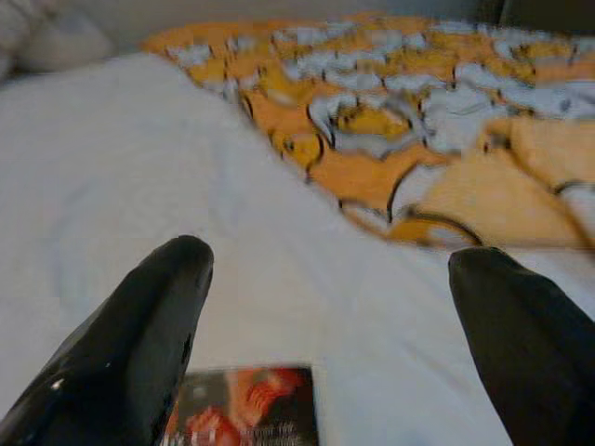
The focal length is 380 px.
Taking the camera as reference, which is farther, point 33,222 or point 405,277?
point 33,222

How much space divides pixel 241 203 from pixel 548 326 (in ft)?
1.174

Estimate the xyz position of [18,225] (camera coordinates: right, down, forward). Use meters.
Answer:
(-0.296, 0.001, 0.393)

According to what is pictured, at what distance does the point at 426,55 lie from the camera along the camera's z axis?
0.785 metres

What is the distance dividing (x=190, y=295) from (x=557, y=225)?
0.324m

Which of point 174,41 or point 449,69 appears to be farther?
point 174,41

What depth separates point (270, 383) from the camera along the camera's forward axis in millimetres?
227

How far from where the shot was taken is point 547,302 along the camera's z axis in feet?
0.230

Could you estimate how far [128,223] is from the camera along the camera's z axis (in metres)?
0.387

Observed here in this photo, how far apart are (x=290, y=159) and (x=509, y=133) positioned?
9.27 inches

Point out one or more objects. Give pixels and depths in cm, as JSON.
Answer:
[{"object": "small flat packet", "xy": [247, 403], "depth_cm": 21.9}]

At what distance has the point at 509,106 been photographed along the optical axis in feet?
1.787

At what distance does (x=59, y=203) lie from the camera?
42.2cm

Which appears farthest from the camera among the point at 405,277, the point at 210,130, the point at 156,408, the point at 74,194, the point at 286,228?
the point at 210,130

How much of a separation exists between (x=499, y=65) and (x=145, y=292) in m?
0.809

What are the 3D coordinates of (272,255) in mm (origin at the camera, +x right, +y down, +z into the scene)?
(-26, 28, 338)

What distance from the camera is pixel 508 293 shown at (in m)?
0.076

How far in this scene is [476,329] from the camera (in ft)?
0.294
